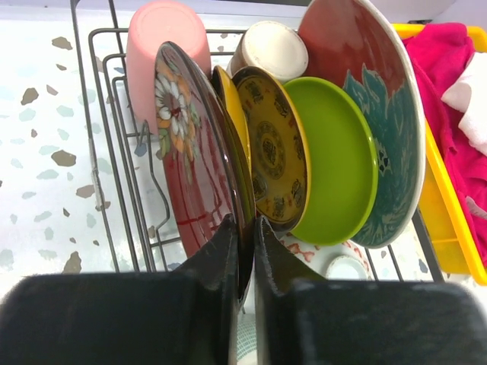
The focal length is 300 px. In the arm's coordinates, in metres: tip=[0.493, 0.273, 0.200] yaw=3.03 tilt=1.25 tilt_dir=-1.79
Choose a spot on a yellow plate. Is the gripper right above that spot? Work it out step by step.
Yellow plate: pixel (281, 171)
Where the gripper would land: (194, 261)
Gap right in the image ≈ 0.061 m
Gap up in the image ≈ 0.072 m
Image right, in the arm's axes = (cos(yaw), sin(yaw)) = (cos(3.03), sin(3.03)) = (-0.994, 0.111)
Image up, in the arm's axes = (-sin(yaw), cos(yaw)) = (-0.111, -0.994)
Move = gap right × image right + gap up × image up = 0.061 × (-0.994, 0.111) + 0.072 × (-0.111, -0.994) = (-0.069, -0.065) m
New position = tip + move = (0.493, 0.273) + (-0.069, -0.065) = (0.424, 0.208) m
Distance to move = √((-0.069)² + (-0.065)²) = 0.095 m
Lined up (within 0.02 m)? 0.095 ≥ 0.02, so no
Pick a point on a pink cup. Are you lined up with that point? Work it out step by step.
Pink cup: pixel (163, 20)
Where the gripper would land: (194, 261)
Gap right in the image ≈ -0.055 m
Gap up in the image ≈ 0.148 m
Image right, in the arm's axes = (cos(yaw), sin(yaw)) = (cos(3.03), sin(3.03)) = (-0.994, 0.111)
Image up, in the arm's axes = (-sin(yaw), cos(yaw)) = (-0.111, -0.994)
Move = gap right × image right + gap up × image up = -0.055 × (-0.994, 0.111) + 0.148 × (-0.111, -0.994) = (0.038, -0.153) m
New position = tip + move = (0.493, 0.273) + (0.038, -0.153) = (0.531, 0.120) m
Distance to move = √(0.038² + (-0.153)²) = 0.158 m
Lined up (within 0.02 m)? 0.158 ≥ 0.02, so no
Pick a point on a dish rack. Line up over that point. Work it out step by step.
Dish rack: pixel (131, 134)
Where the gripper would land: (194, 261)
Gap right in the image ≈ -0.077 m
Gap up in the image ≈ 0.124 m
Image right, in the arm's axes = (cos(yaw), sin(yaw)) = (cos(3.03), sin(3.03)) = (-0.994, 0.111)
Image up, in the arm's axes = (-sin(yaw), cos(yaw)) = (-0.111, -0.994)
Move = gap right × image right + gap up × image up = -0.077 × (-0.994, 0.111) + 0.124 × (-0.111, -0.994) = (0.063, -0.132) m
New position = tip + move = (0.493, 0.273) + (0.063, -0.132) = (0.556, 0.141) m
Distance to move = √(0.063² + (-0.132)²) = 0.146 m
Already lined up (within 0.02 m)? 0.146 ≥ 0.02, so no
